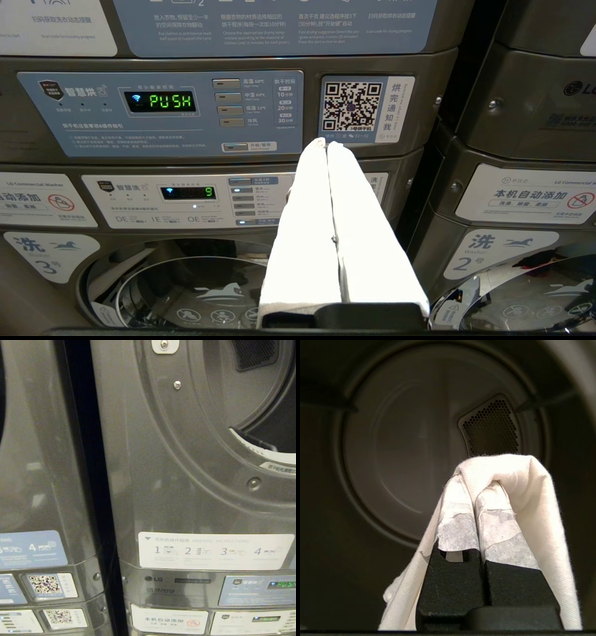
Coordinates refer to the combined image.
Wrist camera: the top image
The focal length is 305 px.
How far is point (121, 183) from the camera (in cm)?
40.1
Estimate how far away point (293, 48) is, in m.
0.29
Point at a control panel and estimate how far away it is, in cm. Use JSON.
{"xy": [158, 112], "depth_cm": 32.8}
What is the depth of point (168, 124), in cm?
33.7
